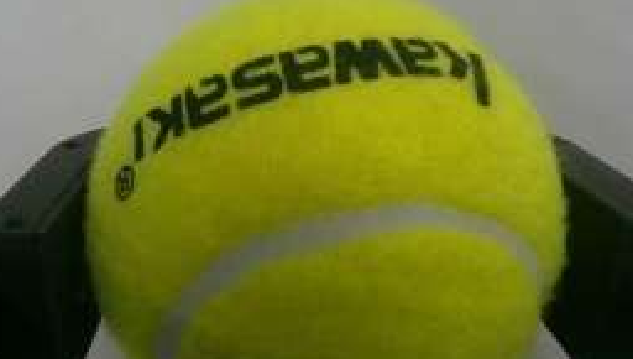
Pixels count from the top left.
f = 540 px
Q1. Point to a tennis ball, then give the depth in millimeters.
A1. (x=322, y=221), 55 mm

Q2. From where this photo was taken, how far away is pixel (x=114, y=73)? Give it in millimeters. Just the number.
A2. 123

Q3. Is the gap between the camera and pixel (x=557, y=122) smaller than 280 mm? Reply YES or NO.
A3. YES.

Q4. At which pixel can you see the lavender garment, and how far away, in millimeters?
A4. Not in frame.

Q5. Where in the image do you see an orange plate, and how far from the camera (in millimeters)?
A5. Not in the image.

